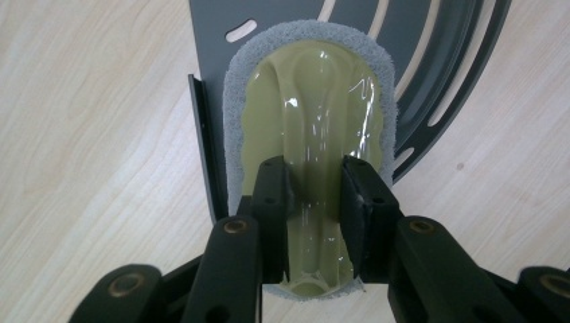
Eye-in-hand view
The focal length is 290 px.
Please determine how far apart point x=82, y=171 and the scrubber seen at x=305, y=121 are.
roughly 8.3 inches
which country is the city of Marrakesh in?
Marrakesh is in Morocco.
Estimate the camera's range to point x=408, y=194.
roughly 9.7 inches
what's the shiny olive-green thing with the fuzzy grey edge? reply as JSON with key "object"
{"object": "scrubber"}
Now determine: point x=261, y=230 or point x=301, y=190, which is farther from the camera?
point x=301, y=190
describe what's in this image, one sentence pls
A black two-fingered gripper is at a green-handled scrub brush with a grey pad, which lies partly over a dark slotted rack on a light wood-grain surface.
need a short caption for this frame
Gripper at a green scrubber
Depth of the scrubber seen at x=305, y=121 from the viewer?
roughly 3.8 inches
